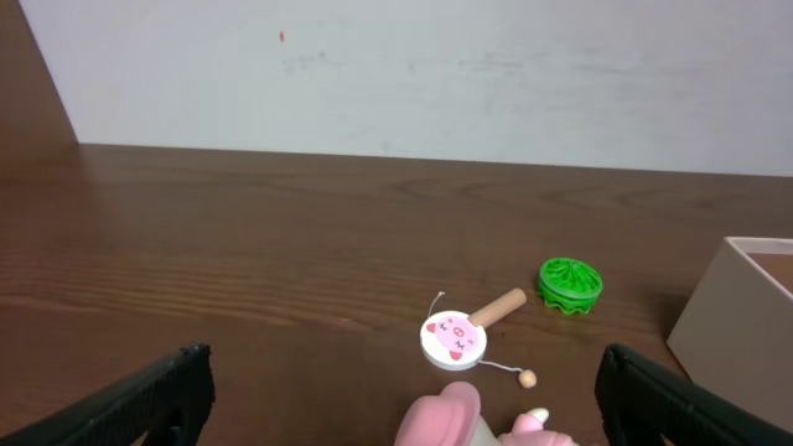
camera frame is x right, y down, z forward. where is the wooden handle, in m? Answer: [0.092, 0.065, 0.336]
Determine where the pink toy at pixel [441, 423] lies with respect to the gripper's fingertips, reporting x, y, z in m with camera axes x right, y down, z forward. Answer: [0.021, 0.066, 0.106]
